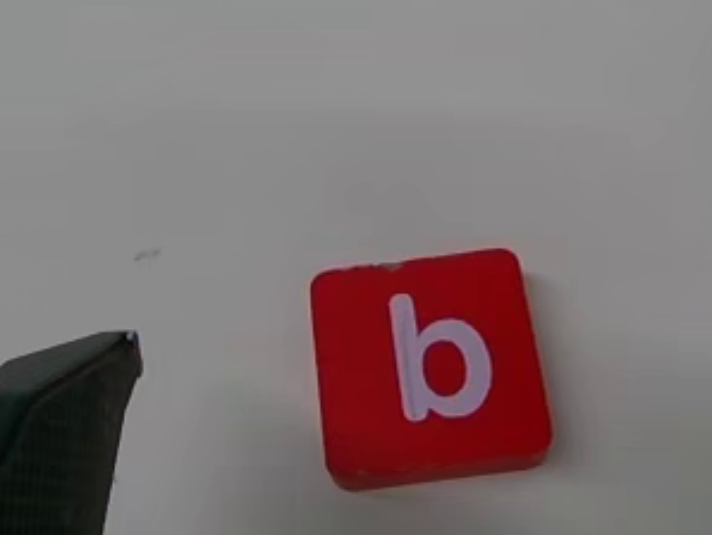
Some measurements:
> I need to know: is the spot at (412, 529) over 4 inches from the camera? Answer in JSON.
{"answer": true}
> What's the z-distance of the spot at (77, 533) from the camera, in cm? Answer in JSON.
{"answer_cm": 8.2}
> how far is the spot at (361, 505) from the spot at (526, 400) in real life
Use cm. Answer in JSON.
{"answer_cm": 2.8}
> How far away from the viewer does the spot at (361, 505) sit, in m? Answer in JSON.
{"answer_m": 0.133}
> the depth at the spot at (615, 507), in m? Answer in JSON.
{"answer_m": 0.130}
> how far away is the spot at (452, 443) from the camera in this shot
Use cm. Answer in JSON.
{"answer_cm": 12.9}
